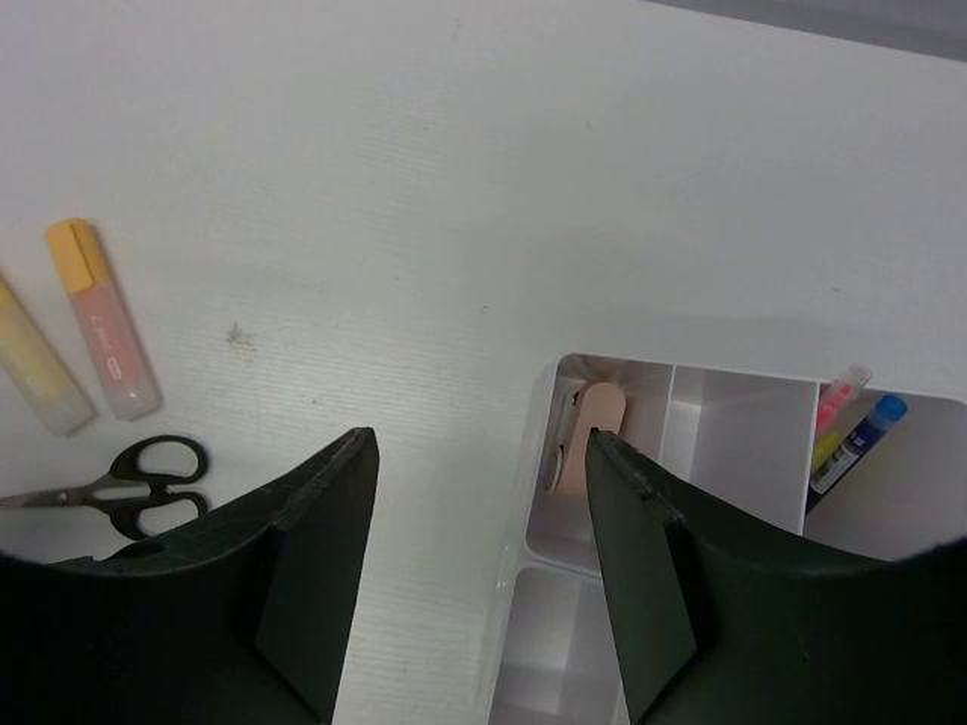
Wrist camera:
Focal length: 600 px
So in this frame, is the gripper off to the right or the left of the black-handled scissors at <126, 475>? Right
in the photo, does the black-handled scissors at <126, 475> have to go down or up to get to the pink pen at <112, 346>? Up
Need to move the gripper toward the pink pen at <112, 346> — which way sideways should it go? Left
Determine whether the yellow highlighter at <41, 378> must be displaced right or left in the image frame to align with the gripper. Right
